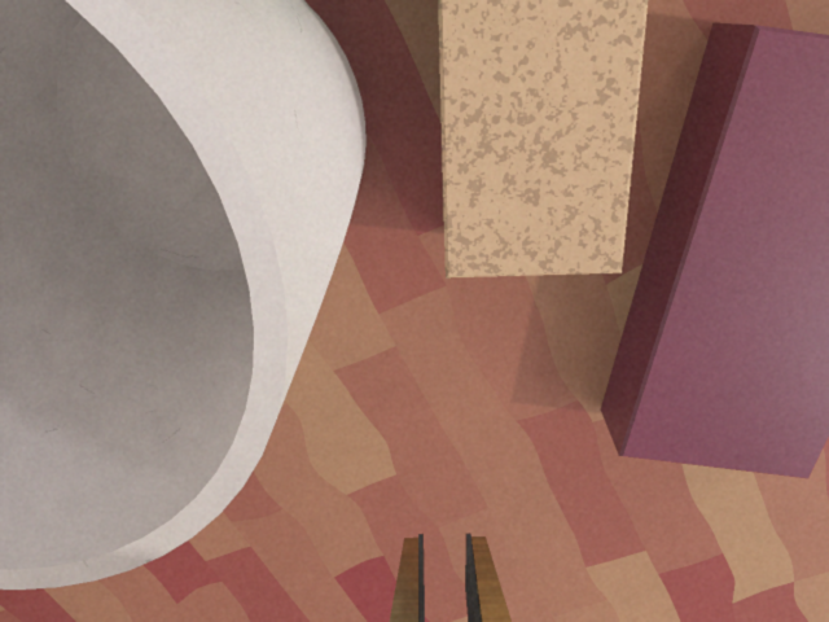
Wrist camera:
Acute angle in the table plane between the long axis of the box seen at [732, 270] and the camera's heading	3 degrees
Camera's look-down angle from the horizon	65 degrees
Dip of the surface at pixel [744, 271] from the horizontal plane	0 degrees
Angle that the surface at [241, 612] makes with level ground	0 degrees
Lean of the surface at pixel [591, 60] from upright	90 degrees
